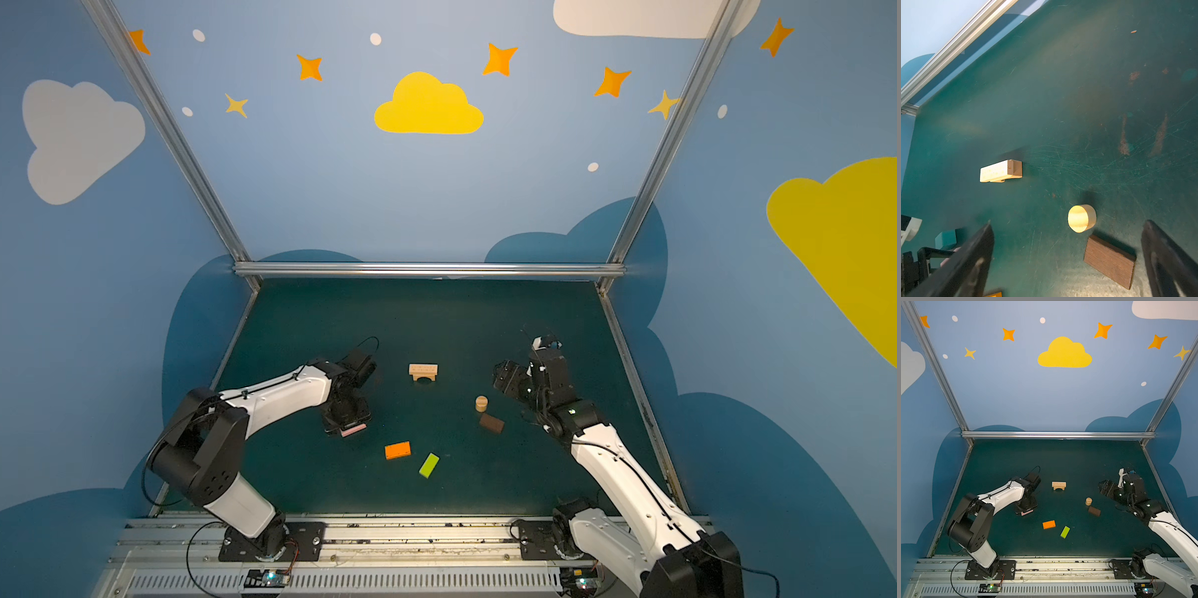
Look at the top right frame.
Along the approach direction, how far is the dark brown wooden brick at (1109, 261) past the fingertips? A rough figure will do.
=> 6 centimeters.
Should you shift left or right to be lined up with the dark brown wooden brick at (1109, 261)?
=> Right.
